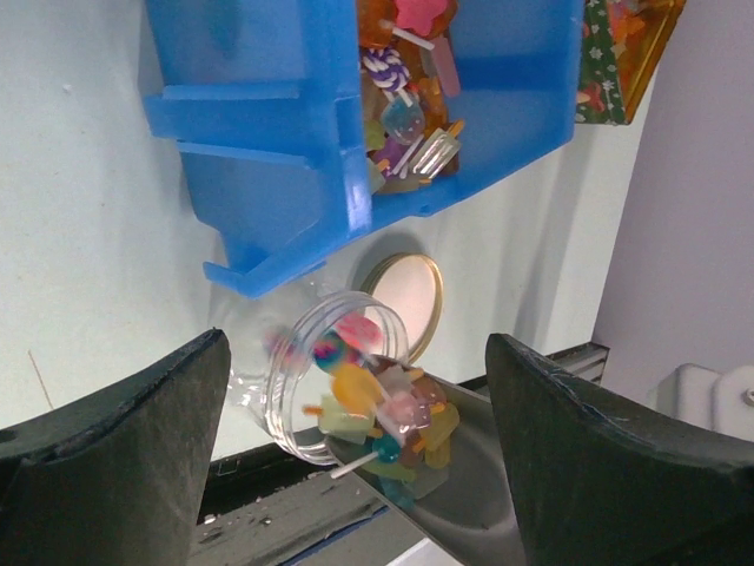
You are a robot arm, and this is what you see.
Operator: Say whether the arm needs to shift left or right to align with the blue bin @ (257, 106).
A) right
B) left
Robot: B) left
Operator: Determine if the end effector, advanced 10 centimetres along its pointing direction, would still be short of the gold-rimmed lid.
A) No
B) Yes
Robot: B) Yes
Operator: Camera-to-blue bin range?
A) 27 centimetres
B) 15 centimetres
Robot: B) 15 centimetres
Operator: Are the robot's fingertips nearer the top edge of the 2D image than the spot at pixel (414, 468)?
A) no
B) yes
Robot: B) yes
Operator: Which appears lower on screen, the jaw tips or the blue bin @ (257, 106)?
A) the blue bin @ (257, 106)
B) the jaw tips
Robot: B) the jaw tips
